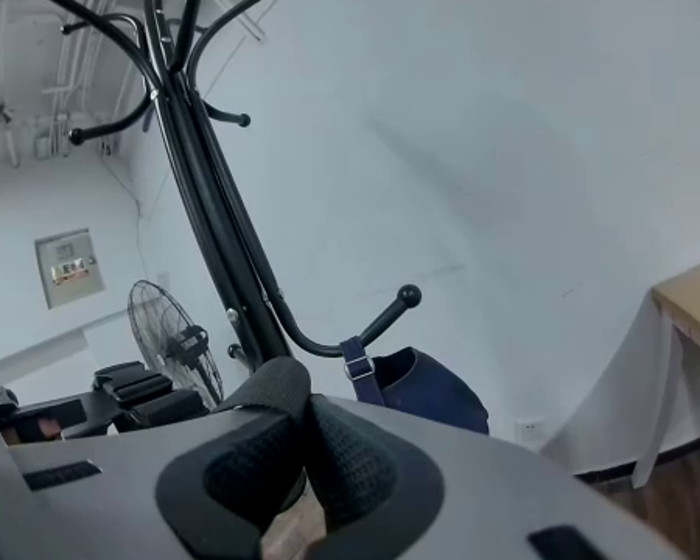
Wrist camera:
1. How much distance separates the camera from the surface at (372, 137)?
Roughly 65.3 cm.
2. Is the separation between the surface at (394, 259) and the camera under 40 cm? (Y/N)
N
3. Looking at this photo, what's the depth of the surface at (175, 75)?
About 16.6 cm from the camera.
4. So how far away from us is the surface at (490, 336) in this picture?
66.9 cm, roughly.
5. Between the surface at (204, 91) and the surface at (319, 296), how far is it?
They're about 121.6 cm apart.
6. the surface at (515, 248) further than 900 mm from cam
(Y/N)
N
